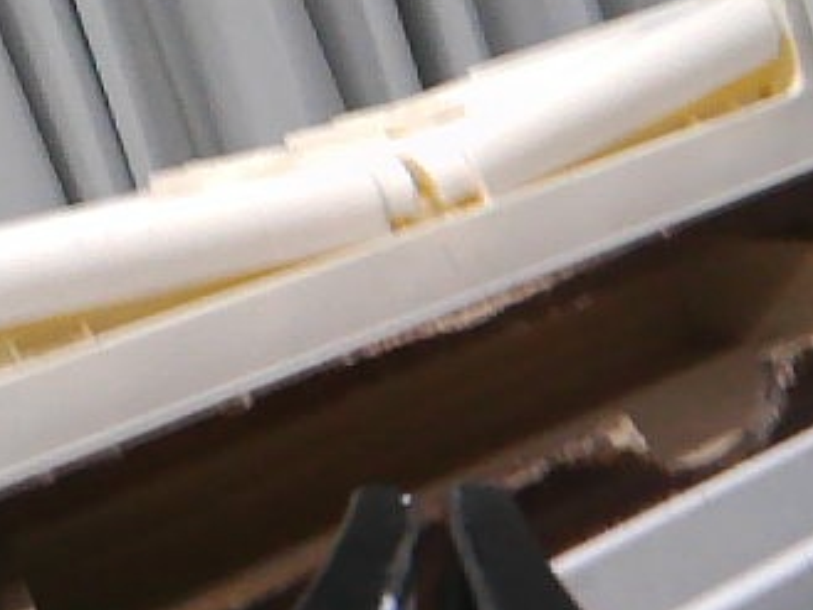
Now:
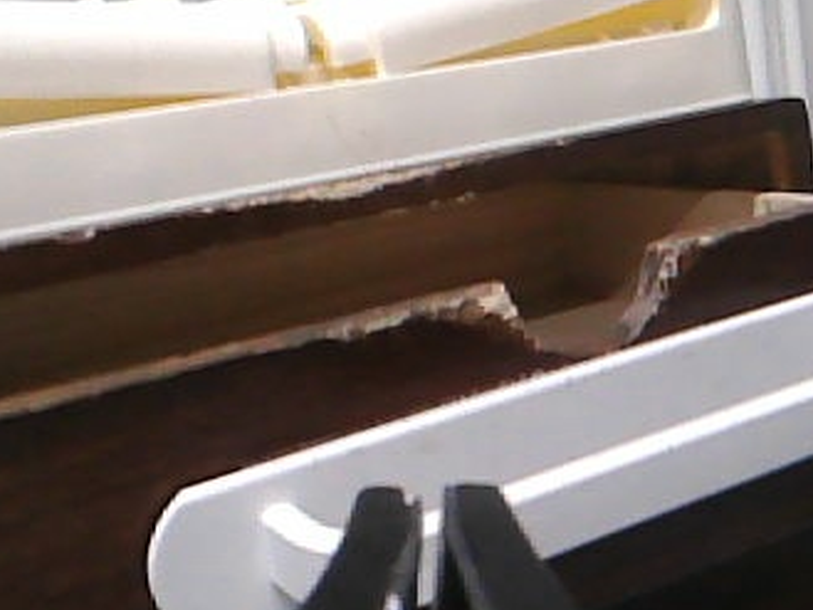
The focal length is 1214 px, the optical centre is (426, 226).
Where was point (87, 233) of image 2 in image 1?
[246, 401]
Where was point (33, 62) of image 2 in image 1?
[176, 253]
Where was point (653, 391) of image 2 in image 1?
[787, 496]
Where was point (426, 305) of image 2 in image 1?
[560, 449]
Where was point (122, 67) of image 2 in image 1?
[253, 242]
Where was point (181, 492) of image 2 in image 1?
out of view
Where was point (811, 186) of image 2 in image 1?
out of view
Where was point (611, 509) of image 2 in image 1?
out of view
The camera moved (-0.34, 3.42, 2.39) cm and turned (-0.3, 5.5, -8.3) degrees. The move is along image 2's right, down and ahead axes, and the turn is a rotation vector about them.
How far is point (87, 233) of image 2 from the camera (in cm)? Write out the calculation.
Same point in image 1: (246, 401)
Lens distortion: small
With the camera's turn undone = (246, 401) rotated by (0.3, -5.5, 8.3) degrees = (102, 361)
Shift in y = 361 − 233 = 128 px
Pixels from centre = 361 − 226 = 135 px
Depth = (focal length × move down − pixels from centre × move ahead) ÷ shift = (1214 × 3.42 − 135 × 2.39) ÷ 128 = (4151.88 − 322.65) ÷ 128 = 3829.23 ÷ 128 = 29.9 cm
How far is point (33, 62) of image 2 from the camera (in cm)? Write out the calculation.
Same point in image 1: (176, 253)
Lens distortion: small
With the camera's turn undone = (176, 253) rotated by (0.3, -5.5, 8.3) degrees = (51, 201)
Shift in y = 201 − 62 = 139 px
Pixels from centre = 201 − 226 = -25 px
Depth = (focal length × move down − pixels from centre × move ahead) ÷ shift = (1214 × 3.42 − (-25) × 2.39) ÷ 139 = (4151.88 − (-59.75)) ÷ 139 = 4211.63 ÷ 139 = 30.3 cm
